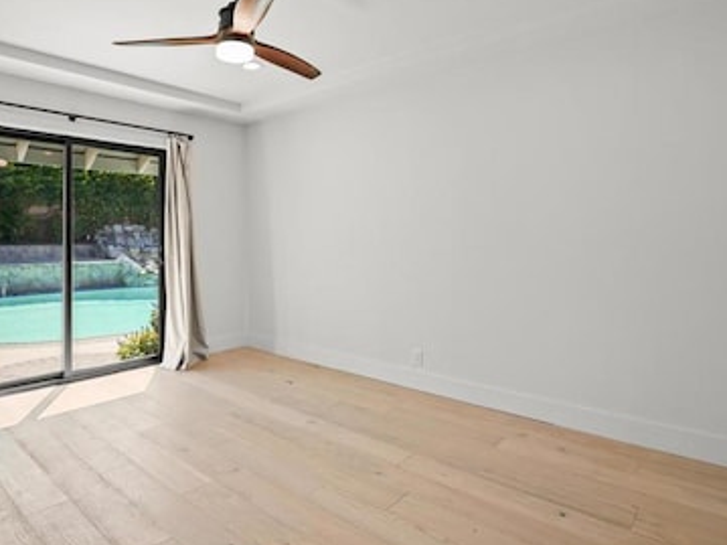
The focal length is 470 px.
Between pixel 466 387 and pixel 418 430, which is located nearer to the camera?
pixel 418 430

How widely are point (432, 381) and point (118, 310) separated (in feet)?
9.30

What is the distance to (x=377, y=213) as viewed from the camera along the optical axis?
4026 millimetres

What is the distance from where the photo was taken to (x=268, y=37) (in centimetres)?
296

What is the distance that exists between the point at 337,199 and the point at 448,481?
100 inches

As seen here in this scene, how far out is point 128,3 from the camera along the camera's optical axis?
232 cm

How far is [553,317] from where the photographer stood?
334 cm

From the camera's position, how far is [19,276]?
323cm

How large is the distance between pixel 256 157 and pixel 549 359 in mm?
3292

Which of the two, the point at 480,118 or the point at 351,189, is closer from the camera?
the point at 480,118

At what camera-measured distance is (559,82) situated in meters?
3.26

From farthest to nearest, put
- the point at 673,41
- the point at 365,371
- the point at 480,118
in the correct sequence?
1. the point at 365,371
2. the point at 480,118
3. the point at 673,41

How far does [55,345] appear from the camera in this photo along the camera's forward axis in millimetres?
3763

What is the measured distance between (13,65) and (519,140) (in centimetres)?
352

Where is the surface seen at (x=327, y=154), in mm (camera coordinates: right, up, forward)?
(-380, 1089, 4292)

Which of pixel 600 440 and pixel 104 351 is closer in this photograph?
pixel 600 440

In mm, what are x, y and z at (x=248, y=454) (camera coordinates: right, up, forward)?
(-662, -1006, 2544)

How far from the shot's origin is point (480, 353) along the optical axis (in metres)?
3.61

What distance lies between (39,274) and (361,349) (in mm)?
2757

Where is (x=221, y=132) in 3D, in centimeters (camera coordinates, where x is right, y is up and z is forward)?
(-151, 147, 464)

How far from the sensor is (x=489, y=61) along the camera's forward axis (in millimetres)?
3470

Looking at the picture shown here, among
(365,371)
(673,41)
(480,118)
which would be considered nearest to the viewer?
(673,41)

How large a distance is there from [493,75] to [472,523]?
2.80 meters
